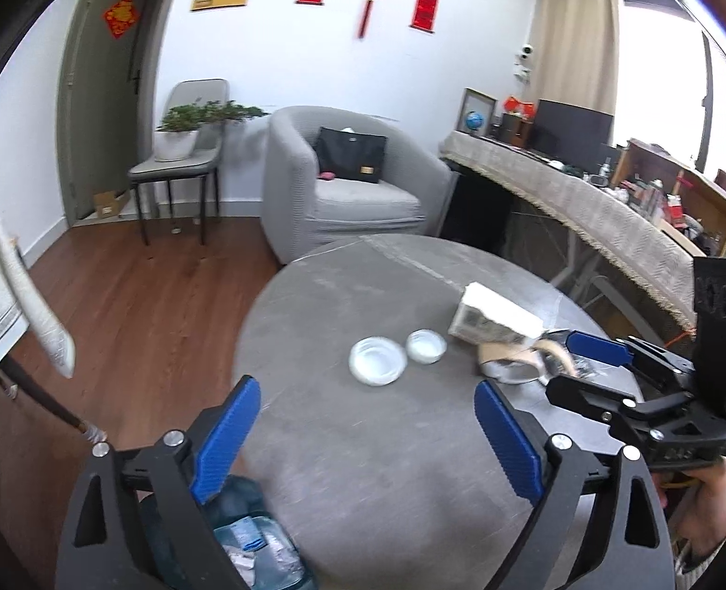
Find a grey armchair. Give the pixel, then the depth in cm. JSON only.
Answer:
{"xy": [359, 187], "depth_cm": 114.6}

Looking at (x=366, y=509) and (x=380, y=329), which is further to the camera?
(x=380, y=329)

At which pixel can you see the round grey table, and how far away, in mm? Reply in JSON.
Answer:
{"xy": [367, 481], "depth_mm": 146}

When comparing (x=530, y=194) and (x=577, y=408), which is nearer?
(x=577, y=408)

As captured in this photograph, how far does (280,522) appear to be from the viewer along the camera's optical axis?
0.115 metres

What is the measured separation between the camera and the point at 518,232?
158.2cm

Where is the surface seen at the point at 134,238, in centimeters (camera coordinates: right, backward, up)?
(-128.3, -121.9, 32.7)

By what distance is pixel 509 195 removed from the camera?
152.9cm

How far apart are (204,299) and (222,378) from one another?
375 millimetres

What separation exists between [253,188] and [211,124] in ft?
1.572

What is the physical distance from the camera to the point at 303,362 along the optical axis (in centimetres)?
21.1

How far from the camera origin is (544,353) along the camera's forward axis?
0.250 metres

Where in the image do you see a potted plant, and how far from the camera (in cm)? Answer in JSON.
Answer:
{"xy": [179, 148], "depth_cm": 96.2}

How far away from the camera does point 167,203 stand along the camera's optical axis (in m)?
1.387

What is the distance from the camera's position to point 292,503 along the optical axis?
0.416ft

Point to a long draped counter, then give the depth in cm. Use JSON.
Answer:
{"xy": [578, 215], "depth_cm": 76.9}

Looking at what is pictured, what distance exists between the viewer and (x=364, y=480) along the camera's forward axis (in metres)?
0.146

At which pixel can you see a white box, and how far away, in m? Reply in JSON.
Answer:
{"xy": [494, 318], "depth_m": 0.213}

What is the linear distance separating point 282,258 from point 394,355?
0.940 m

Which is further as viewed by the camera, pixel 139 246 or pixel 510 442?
pixel 139 246

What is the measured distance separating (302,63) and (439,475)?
5.467 ft

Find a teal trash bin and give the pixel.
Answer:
(255, 553)

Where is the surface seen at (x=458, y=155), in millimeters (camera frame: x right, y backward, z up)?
(545, -1445, 796)
